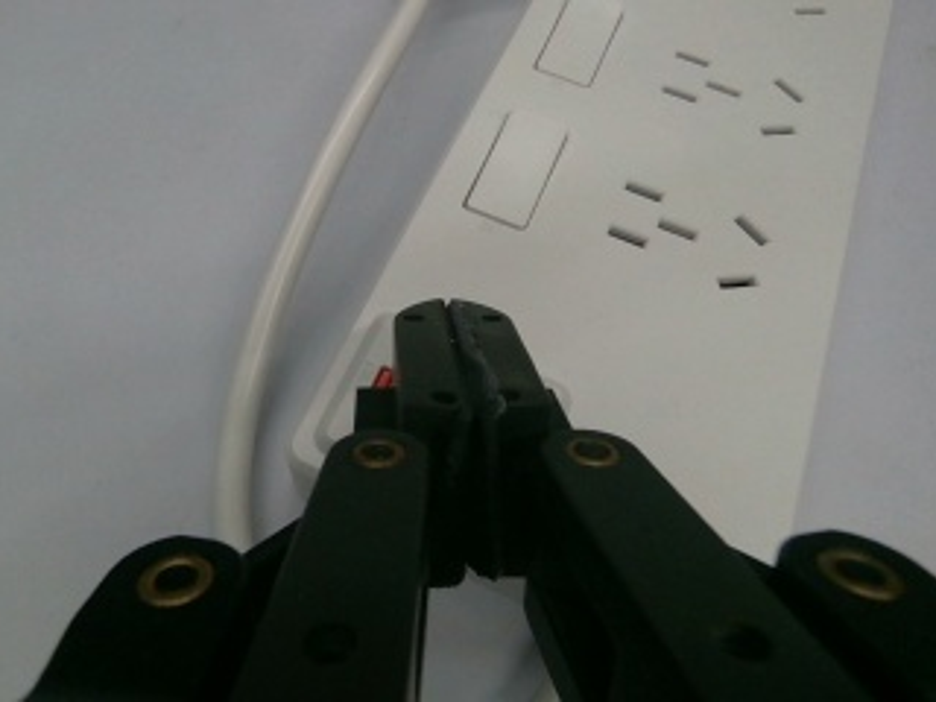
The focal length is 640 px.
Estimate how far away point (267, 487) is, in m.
0.131
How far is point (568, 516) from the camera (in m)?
0.068
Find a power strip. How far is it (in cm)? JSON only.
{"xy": [633, 214], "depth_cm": 13.2}
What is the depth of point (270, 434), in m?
0.135
